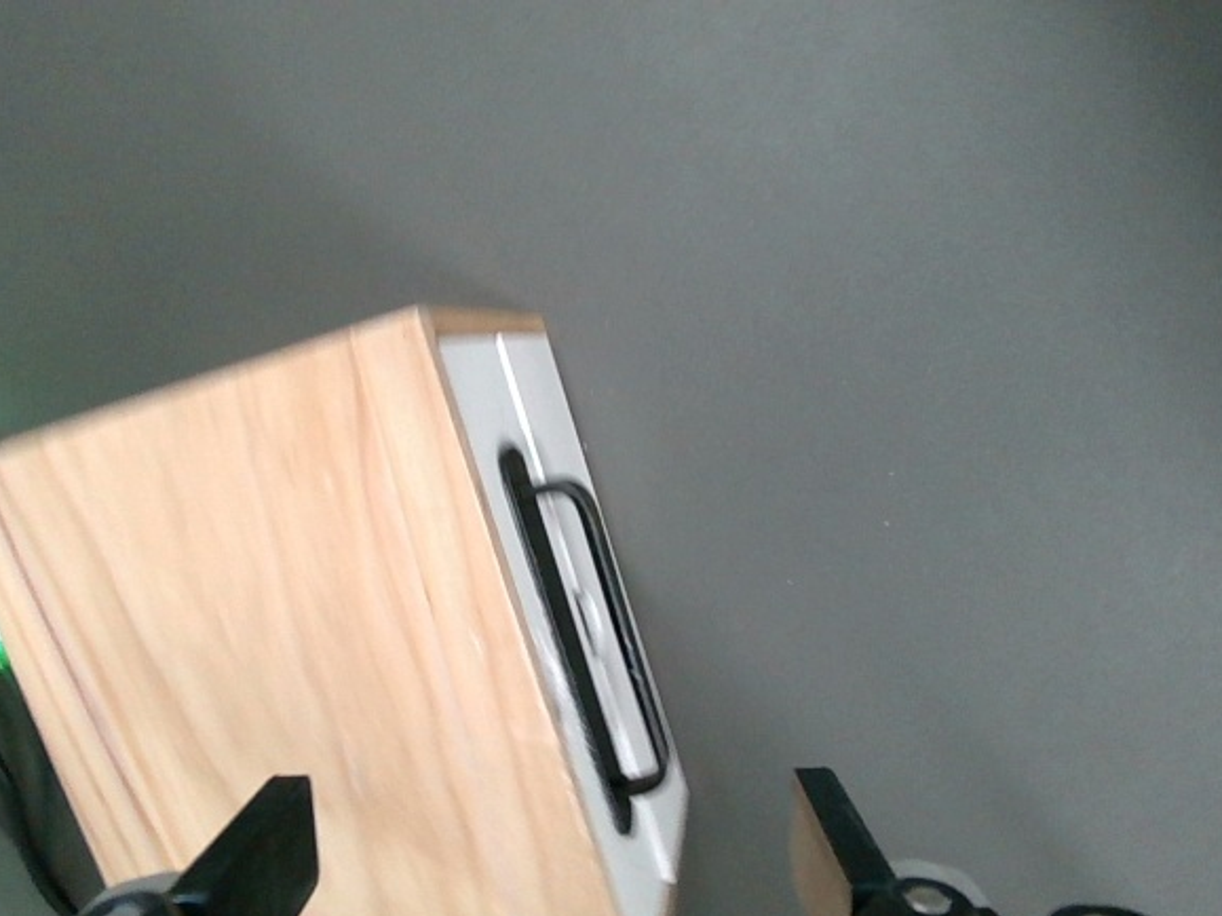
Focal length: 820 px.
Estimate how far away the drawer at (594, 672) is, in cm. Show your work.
Actual size ≈ 32.2 cm
Opposite edges: (491, 337), (666, 903)
Size in pixels = √((666 - 491)² + (903 - 337)²) = 592 px
Depth = focal length · actual size / size in pixels = 820 · 32.2 / 592 = 44.6 cm
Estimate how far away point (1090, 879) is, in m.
0.549
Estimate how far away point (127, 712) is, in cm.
38.6
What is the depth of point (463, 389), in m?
0.352
